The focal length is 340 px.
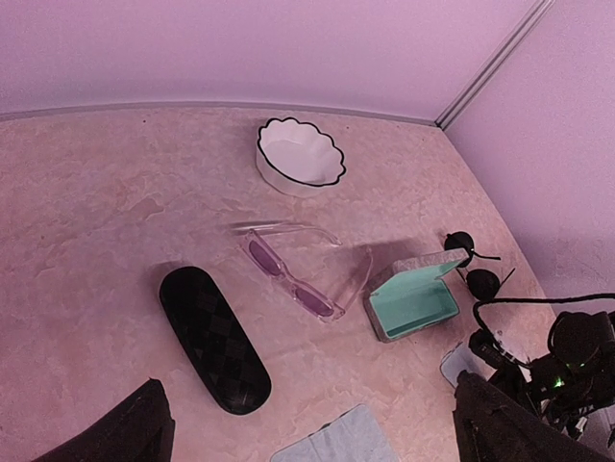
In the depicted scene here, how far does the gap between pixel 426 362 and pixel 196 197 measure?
38.2cm

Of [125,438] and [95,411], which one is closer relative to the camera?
[125,438]

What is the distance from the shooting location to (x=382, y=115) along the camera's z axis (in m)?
0.79

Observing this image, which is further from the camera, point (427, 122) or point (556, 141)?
point (427, 122)

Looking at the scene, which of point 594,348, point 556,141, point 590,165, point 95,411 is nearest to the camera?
point 95,411

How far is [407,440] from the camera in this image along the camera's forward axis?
353 millimetres

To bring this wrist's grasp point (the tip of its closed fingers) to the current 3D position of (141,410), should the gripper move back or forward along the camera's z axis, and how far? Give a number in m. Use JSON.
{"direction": "back", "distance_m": 0.017}

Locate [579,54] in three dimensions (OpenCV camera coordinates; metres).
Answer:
(0.650, -0.423, 0.549)

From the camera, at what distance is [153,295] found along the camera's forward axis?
33.1 cm

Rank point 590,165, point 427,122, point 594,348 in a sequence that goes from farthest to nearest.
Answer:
point 427,122 → point 590,165 → point 594,348

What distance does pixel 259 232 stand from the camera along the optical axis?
43.4 centimetres

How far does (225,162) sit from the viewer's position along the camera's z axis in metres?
0.47

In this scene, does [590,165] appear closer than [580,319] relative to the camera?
No

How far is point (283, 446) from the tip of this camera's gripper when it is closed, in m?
0.27

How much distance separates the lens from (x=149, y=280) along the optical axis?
33.8 centimetres

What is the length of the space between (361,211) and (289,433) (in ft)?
1.15

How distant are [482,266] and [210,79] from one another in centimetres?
61.0

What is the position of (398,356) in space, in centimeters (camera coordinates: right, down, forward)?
(11.8, 16.5, 41.7)

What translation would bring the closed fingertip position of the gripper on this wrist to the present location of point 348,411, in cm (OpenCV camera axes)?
(4.4, 15.4, 25.5)

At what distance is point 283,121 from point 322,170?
0.10 metres

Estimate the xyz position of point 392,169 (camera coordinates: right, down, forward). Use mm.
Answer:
(164, -120, 645)

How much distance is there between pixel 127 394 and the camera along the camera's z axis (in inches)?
10.46

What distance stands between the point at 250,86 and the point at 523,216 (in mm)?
733

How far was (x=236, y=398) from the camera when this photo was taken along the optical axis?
0.29 m

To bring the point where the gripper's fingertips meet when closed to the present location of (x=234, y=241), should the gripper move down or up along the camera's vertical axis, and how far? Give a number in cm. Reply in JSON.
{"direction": "up", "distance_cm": 3.9}

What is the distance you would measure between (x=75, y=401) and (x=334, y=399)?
0.27 m

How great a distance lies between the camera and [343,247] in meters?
0.48
